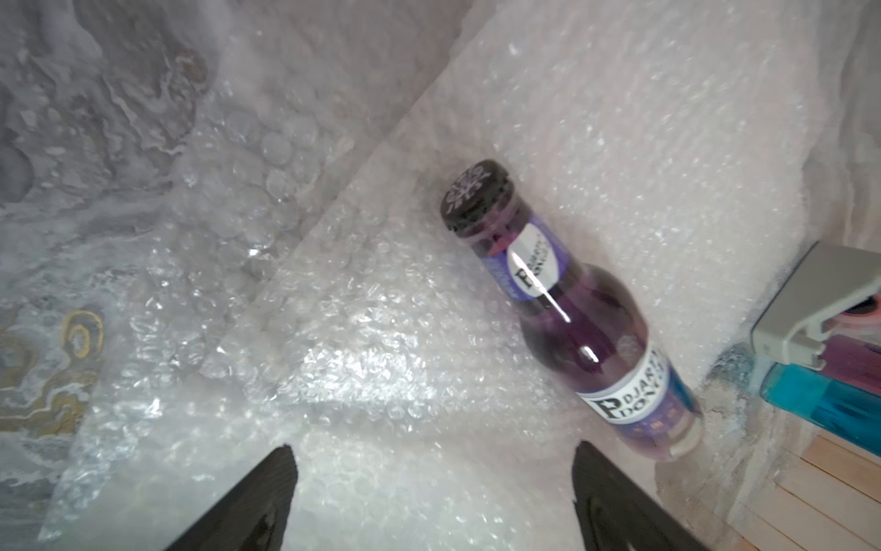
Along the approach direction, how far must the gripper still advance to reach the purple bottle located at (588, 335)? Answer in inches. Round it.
About 2 in
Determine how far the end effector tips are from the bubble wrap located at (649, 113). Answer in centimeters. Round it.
About 20 cm
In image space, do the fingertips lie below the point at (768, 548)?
No
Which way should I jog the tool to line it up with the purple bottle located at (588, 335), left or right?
Right
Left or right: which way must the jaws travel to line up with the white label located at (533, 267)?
Right
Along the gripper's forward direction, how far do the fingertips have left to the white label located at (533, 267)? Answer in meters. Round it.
About 0.05 m
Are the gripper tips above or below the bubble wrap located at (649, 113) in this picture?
Below
